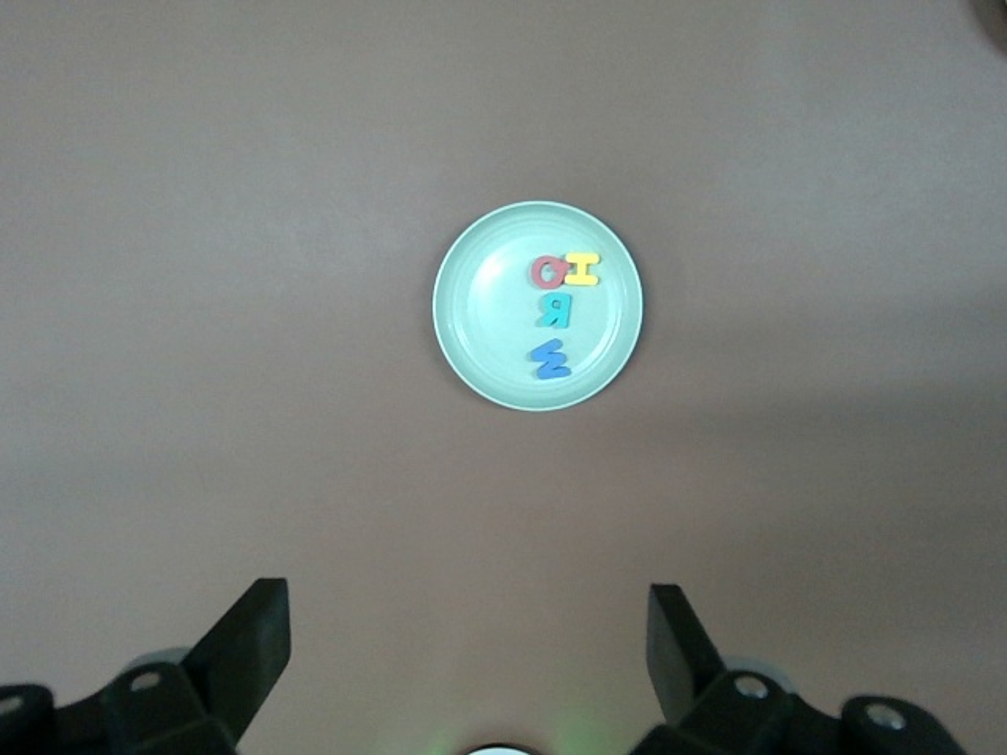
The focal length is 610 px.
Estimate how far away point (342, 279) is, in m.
0.607
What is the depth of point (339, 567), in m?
0.665
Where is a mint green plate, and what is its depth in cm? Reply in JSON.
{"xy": [494, 315], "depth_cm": 60.2}
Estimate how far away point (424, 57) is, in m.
0.566
